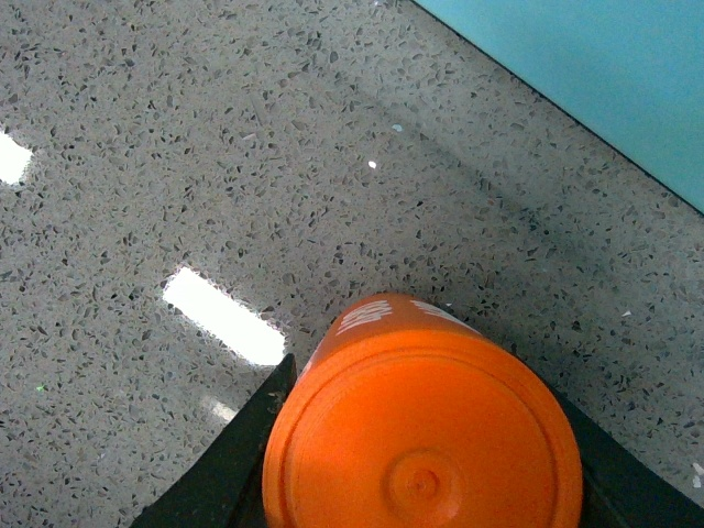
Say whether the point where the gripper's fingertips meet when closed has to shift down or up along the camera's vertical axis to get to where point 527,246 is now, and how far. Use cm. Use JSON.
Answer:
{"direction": "up", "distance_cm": 3.0}

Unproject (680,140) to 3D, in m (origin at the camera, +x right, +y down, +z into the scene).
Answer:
(0.082, -0.032, 0.108)

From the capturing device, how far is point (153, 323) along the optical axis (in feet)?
0.463

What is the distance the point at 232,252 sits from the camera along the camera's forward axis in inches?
5.53

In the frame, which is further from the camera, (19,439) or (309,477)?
(19,439)

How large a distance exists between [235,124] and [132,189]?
40mm

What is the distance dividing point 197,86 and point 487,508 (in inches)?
5.52

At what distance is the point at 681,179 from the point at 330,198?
102 mm

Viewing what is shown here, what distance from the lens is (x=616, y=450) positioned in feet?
0.228

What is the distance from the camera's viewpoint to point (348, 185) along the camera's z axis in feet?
0.457

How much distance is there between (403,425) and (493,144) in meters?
0.105

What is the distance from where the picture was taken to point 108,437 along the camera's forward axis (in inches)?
5.59

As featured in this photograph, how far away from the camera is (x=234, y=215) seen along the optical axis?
140mm

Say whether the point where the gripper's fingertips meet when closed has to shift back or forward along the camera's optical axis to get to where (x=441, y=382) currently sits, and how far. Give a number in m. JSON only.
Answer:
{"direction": "back", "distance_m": 0.039}

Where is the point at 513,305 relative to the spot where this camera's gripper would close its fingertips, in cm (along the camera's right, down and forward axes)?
(4.3, -1.1, 3.7)

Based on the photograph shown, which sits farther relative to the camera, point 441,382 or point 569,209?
point 569,209

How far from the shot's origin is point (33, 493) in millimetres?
143

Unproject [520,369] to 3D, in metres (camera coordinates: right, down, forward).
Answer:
(0.024, 0.014, 0.063)

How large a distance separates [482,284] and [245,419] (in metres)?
0.089

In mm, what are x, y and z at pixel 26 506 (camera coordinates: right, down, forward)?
(-108, 78, 144)

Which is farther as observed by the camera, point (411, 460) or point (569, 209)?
point (569, 209)

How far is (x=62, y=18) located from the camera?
14.2cm

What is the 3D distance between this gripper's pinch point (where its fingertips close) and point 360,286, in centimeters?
4.3

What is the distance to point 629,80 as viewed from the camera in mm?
100

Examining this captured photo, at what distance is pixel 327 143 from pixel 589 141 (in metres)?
0.082
